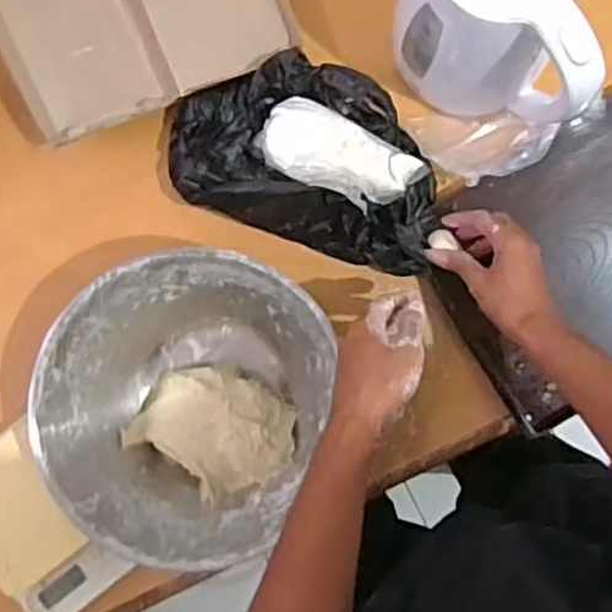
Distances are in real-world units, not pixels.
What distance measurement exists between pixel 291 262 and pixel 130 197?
17.7cm

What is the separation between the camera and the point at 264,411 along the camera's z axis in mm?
700

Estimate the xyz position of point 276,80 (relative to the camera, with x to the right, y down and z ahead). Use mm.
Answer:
(-25, -209, 671)

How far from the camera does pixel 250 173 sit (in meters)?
0.703

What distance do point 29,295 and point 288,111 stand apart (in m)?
0.307

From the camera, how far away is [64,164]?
74.3cm

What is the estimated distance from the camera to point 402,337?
1.866ft

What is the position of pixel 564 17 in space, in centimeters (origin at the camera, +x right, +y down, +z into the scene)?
(18.1, -20.1, 48.5)

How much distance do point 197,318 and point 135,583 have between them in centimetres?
25.1

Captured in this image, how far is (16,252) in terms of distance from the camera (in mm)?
747

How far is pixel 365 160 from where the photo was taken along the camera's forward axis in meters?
0.670

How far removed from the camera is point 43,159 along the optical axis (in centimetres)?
73.7

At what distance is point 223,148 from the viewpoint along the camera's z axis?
693mm

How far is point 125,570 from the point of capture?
741 mm

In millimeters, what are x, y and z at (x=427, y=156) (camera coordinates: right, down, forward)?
(116, -142, 678)

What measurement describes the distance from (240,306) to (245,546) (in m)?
0.208

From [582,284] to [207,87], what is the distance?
0.398 m

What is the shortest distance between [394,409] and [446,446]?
0.696 ft
